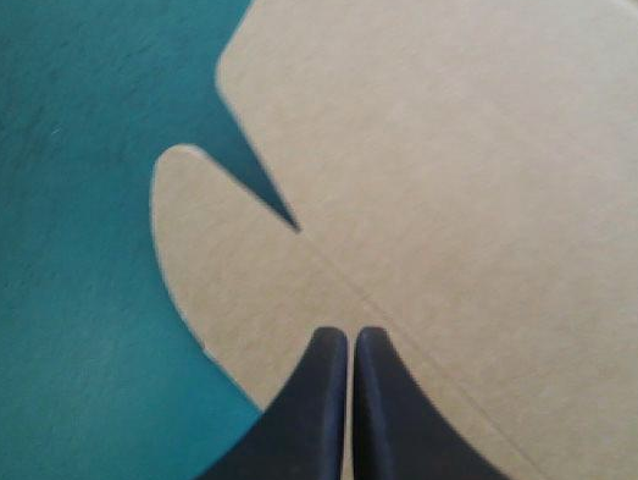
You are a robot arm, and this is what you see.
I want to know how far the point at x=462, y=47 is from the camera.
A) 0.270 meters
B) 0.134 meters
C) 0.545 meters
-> A)
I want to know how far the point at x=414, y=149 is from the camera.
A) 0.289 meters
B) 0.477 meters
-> A)
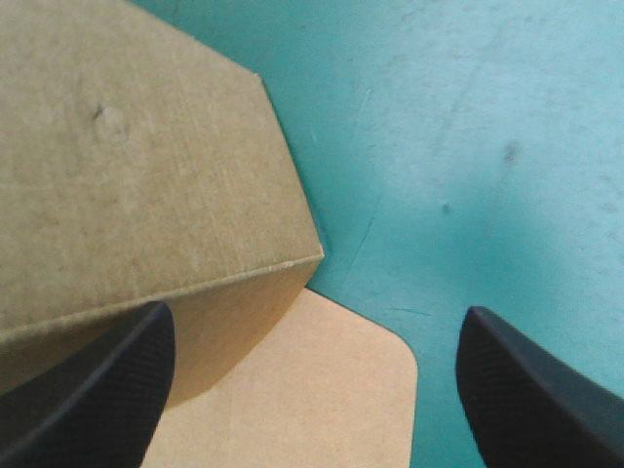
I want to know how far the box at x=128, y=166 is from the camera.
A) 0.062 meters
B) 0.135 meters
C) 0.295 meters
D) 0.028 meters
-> B)
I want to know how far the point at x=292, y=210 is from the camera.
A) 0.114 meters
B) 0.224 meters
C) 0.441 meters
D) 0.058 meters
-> B)
